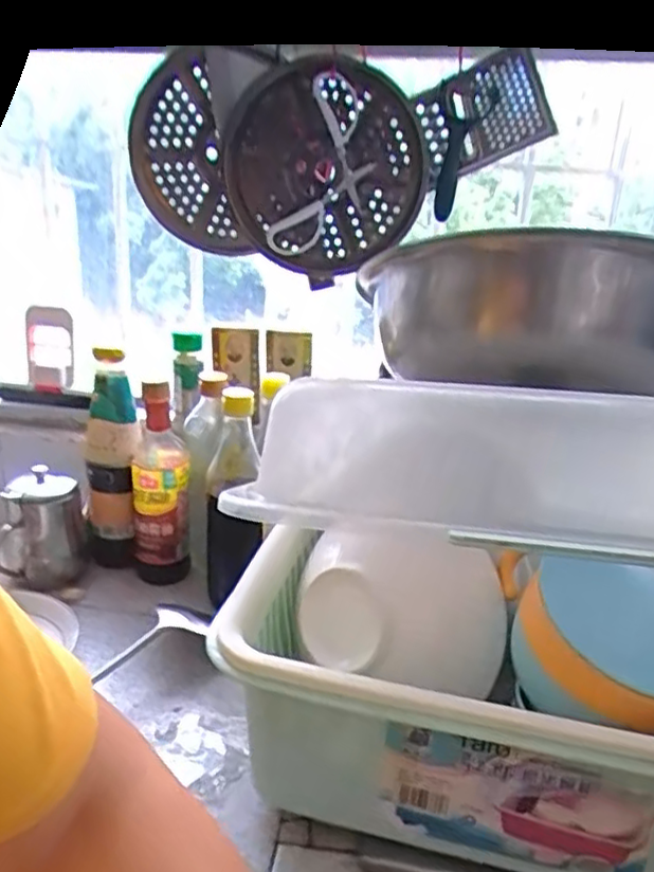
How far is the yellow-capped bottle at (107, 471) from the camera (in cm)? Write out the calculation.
Edges: (116, 348), (105, 566)
Physical span ≈ 25.2 cm
Span in pixels = √((116 − 105)² + (566 − 348)²) = 218 px
Focal length ≈ 700 px
Distance = focal length × physical span ÷ span in pixels = 700 × 25.2 ÷ 218 = 80.9 cm
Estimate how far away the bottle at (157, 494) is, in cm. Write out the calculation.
Edges: (161, 382), (161, 585)
Physical span ≈ 23.0 cm
Span in pixels = 585 − 382 = 203 px
Distance = focal length × physical span ÷ span in pixels = 700 × 23.0 ÷ 203 = 79.3 cm
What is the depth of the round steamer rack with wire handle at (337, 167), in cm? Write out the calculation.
Edges: (325, 54), (325, 279)
Physical span ≈ 23.2 cm
Span in pixels = 279 − 54 = 225 px
Distance = focal length × physical span ÷ span in pixels = 700 × 23.2 ÷ 225 = 72.2 cm
